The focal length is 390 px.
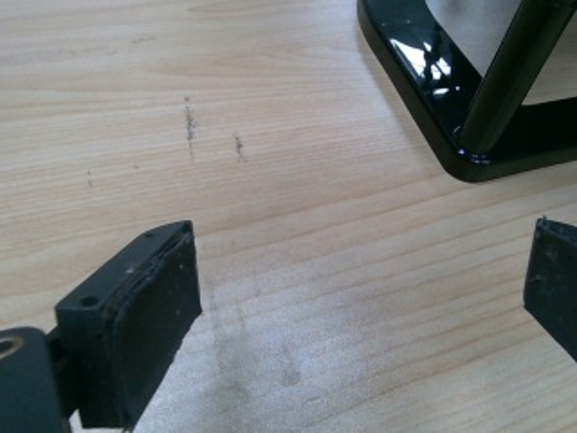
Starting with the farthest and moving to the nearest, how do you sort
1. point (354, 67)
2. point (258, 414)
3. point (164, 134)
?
point (354, 67)
point (164, 134)
point (258, 414)

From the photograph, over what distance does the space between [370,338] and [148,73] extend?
0.174m

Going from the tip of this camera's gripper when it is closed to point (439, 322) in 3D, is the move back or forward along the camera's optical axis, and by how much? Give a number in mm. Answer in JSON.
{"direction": "forward", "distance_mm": 22}

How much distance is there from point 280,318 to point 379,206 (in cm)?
6.2

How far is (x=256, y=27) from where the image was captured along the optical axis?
0.234m

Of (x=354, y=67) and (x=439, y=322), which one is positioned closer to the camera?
(x=439, y=322)

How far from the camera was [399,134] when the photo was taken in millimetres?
184

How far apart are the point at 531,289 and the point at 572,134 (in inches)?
4.72

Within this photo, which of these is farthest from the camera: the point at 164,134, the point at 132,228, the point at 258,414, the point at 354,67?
the point at 354,67

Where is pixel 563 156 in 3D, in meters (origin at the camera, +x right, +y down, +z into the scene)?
(0.125, -0.028, 0.168)

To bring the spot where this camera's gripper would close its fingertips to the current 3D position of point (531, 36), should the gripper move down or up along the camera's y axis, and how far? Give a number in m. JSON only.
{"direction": "up", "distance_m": 0.067}

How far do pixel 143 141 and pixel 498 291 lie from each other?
163mm

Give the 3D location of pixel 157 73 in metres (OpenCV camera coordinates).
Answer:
(-0.068, -0.076, 0.212)

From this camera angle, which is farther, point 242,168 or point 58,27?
point 58,27

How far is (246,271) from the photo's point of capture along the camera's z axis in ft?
0.484

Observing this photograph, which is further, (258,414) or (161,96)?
(161,96)

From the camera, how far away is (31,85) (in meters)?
0.207

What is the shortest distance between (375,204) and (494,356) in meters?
0.071

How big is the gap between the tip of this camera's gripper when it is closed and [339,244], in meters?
0.040

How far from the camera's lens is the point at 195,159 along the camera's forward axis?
0.583 ft

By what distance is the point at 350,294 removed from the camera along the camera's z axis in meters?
0.141

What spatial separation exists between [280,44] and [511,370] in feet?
0.646

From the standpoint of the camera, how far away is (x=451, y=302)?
0.138 metres

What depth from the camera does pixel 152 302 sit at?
2.99 inches

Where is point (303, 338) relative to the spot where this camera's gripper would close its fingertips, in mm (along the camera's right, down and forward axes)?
(-13, 34, 21)

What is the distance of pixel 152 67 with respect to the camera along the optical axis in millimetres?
214

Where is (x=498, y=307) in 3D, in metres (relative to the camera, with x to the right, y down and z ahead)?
(0.076, 0.033, 0.136)
